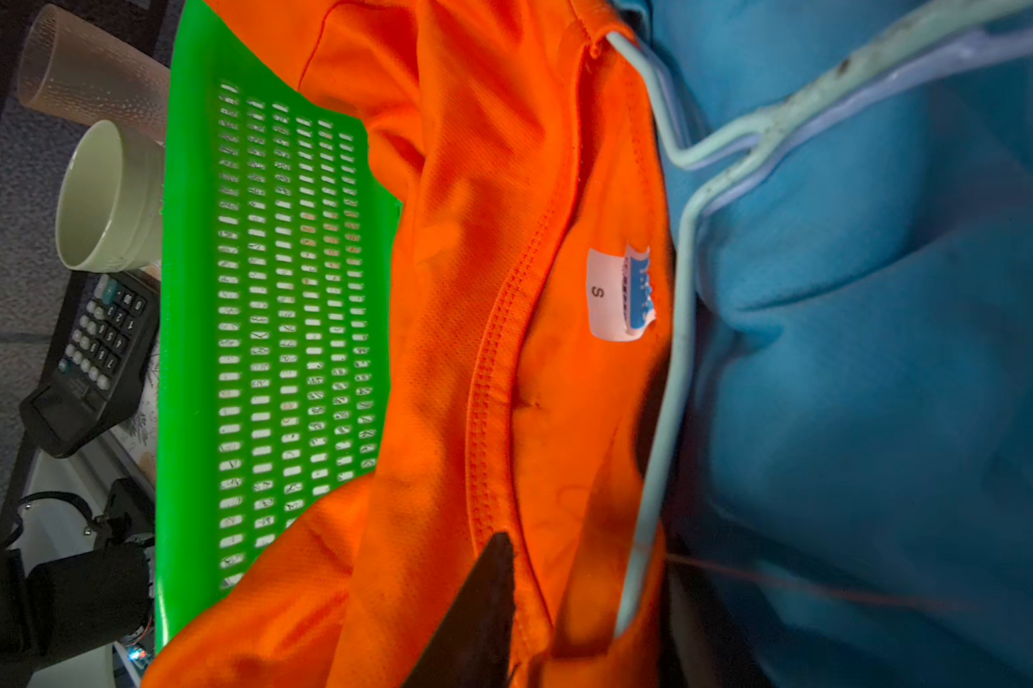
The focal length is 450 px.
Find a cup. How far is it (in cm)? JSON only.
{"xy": [93, 210], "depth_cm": 39.4}
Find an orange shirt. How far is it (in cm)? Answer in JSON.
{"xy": [423, 10], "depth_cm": 19.0}
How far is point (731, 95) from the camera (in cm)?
9.6
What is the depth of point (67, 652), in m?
0.30
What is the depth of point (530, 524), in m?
0.13
